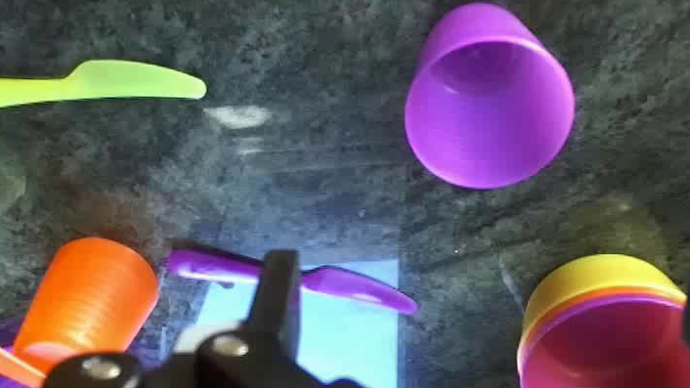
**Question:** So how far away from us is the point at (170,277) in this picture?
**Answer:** ~50.6 centimeters.

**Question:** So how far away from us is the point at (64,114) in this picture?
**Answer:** ~44.3 centimeters.

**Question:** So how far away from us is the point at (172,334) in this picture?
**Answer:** ~53.6 centimeters.

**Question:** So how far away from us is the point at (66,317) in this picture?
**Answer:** ~44.0 centimeters.

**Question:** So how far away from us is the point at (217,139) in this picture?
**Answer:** ~44.3 centimeters.

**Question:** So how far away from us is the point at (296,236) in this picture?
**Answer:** ~47.8 centimeters.

